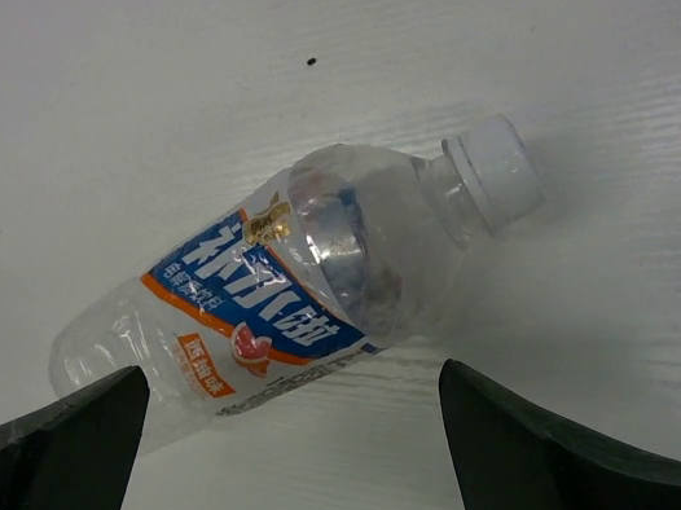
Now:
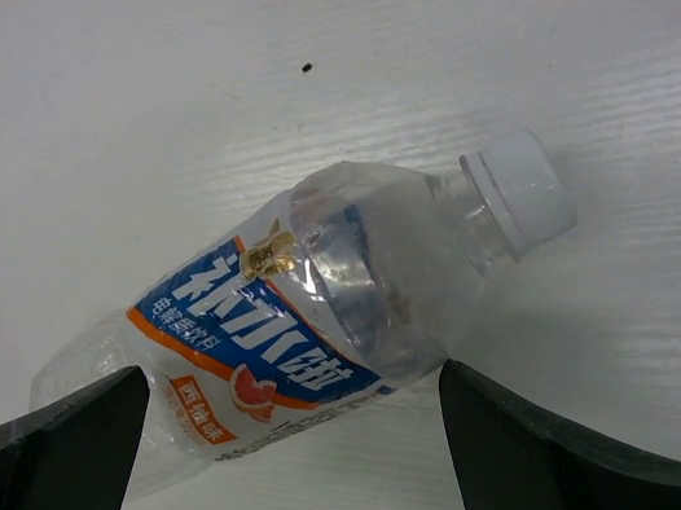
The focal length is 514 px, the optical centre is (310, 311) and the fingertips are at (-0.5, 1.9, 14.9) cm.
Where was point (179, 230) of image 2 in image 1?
[192, 209]
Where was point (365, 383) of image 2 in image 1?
[351, 340]
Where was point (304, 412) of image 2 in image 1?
[297, 367]
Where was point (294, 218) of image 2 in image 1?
[292, 190]
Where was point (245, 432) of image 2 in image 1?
[243, 387]
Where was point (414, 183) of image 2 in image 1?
[401, 163]
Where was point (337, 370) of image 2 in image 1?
[325, 327]
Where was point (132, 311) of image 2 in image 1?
[146, 276]
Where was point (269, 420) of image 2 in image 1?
[265, 374]
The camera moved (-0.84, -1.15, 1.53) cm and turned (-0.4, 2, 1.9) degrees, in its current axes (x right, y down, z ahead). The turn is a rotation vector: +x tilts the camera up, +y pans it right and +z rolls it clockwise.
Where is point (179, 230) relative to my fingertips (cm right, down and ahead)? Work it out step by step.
In image 1: (192, 209)
Lens distortion: small
Without the rotation = (192, 209) rotated by (0.4, -2, -1.9) degrees = (169, 209)
Disparity in y = 209 - 230 = -21 px
Pixels from centre = 209 - 311 = -102 px
Depth = (focal length * move down - pixels from centre * move ahead) / disparity = (514 * (-1.15) - (-102) * 1.53) / (-21) = (-591.1 - (-156.06)) / (-21) = -435.04 / (-21) = 20.7 cm
Right of the camera = (x - centre x) * depth / focal length = (179 - 310) * 20.7 / 514 = -5.3 cm
Down from the camera = (y - centre y) * depth / focal length = (230 - 311) * 20.7 / 514 = -3.3 cm
From the fingertips = (right, down, depth) - fingertips = (-5.3, -3.3, 20.7) - (-0.5, 1.9, 14.9) = (-4.8, -5.2, 5.8) cm
Is that point where the fingertips would close? no
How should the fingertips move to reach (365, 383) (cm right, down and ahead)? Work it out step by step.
In image 1: (351, 340)
Lens distortion: small
Without the rotation = (351, 340) rotated by (0.4, -2, -1.9) degrees = (334, 335)
Disparity in y = 335 - 383 = -48 px
Pixels from centre = 335 - 311 = 24 px
Depth = (focal length * move down - pixels from centre * move ahead) / disparity = (514 * (-1.15) - 24 * 1.53) / (-48) = (-591.1 - 36.72) / (-48) = -627.82 / (-48) = 13.1 cm
Right of the camera = (x - centre x) * depth / focal length = (365 - 310) * 13.1 / 514 = 1.4 cm
Down from the camera = (y - centre y) * depth / focal length = (383 - 311) * 13.1 / 514 = 1.8 cm
From the fingertips = (right, down, depth) - fingertips = (1.4, 1.8, 13.1) - (-0.5, 1.9, 14.9) = (1.9, -0.1, -1.8) cm
Is that point where the fingertips would close? maybe
